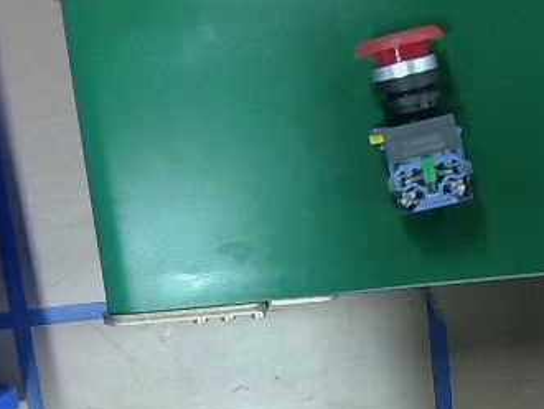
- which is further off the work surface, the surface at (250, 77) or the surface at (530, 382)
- the surface at (250, 77)
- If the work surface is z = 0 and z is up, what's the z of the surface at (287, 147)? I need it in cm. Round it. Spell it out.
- seven centimetres
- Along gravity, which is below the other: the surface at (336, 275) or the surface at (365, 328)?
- the surface at (365, 328)
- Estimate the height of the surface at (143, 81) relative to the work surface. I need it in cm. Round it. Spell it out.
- seven centimetres
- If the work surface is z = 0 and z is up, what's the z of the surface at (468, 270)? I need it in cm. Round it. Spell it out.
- seven centimetres
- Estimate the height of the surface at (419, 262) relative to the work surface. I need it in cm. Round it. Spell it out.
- seven centimetres
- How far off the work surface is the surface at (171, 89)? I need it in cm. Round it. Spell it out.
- seven centimetres
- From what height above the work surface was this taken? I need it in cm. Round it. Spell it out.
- forty-three centimetres
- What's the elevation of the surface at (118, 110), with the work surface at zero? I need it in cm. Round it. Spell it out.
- seven centimetres
